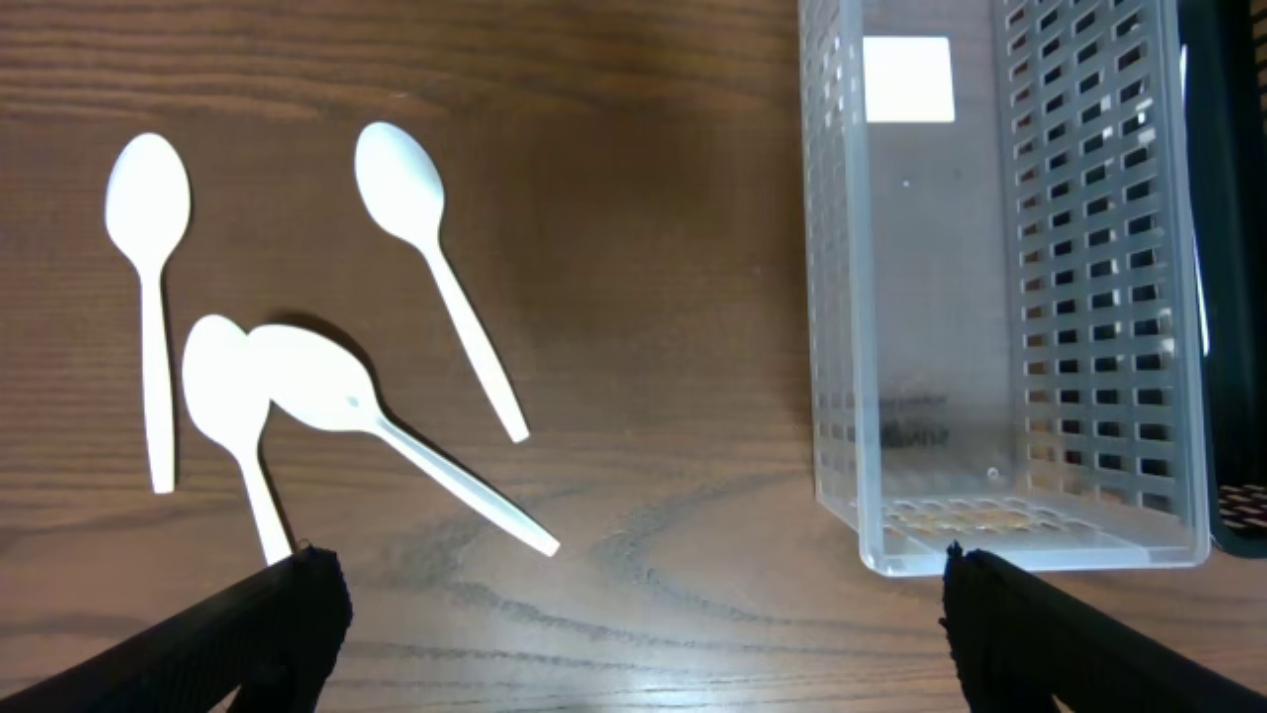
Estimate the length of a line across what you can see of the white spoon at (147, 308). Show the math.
Actual span: about 14.7 cm
Endpoints: (147, 133), (147, 446)
Span in the image = 446 - 133 = 313 px
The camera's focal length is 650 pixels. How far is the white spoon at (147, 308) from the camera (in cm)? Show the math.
Distance = focal length * actual span / span in the image = 650 * 14.7 / 313 = 30.5 cm
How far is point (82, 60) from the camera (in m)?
0.301
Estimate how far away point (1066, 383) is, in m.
0.286
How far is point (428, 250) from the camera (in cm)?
30.6
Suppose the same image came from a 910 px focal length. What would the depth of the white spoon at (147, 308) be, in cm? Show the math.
Distance = focal length * actual span / span in the image = 910 * 14.7 / 313 = 42.7 cm
